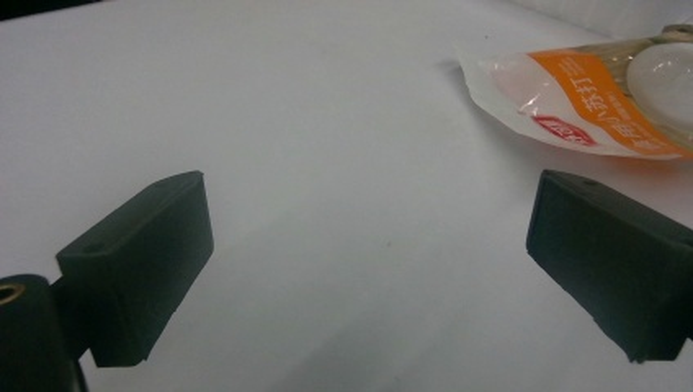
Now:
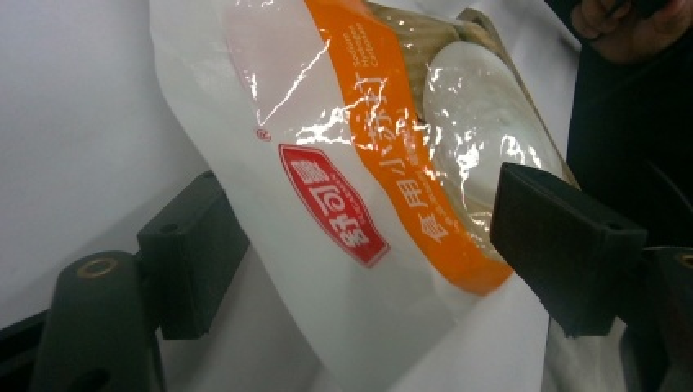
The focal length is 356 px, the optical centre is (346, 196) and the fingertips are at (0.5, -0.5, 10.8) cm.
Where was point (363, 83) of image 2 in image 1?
[577, 83]
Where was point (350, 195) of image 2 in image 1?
[577, 129]
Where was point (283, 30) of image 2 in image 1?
[523, 72]
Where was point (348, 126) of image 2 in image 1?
[571, 104]
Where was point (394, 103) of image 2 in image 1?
[603, 89]
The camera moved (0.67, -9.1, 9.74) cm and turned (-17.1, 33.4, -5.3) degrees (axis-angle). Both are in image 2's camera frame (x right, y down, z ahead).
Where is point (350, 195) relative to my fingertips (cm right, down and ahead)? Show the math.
In image 1: (577, 129)
Lens distortion: small
With the camera's turn undone = (577, 129) rotated by (17.1, -33.4, 5.3) degrees = (360, 41)
Parallax in y = 41 - 195 = -154 px
Pixels from centre = 41 - 196 = -155 px
Depth = (focal length × move down - pixels from centre × move ahead) / parallax = (356 × (-9.1) - (-155) × 9.74) / (-154) = (-3239.6 - (-1509.7)) / (-154) = -1729.9 / (-154) = 11.2 cm
Right of the camera = (x - centre x) × depth / focal length = (350 - 346) × 11.2 / 356 = 0.1 cm
Down from the camera = (y - centre y) × depth / focal length = (195 - 196) × 11.2 / 356 = 0.0 cm
Offset = (right, down, depth) - fingertips = (0.1, 0.0, 11.2) - (0.5, -0.5, 10.8) = (-0.4, 0.5, 0.4) cm
Between the fingers? yes
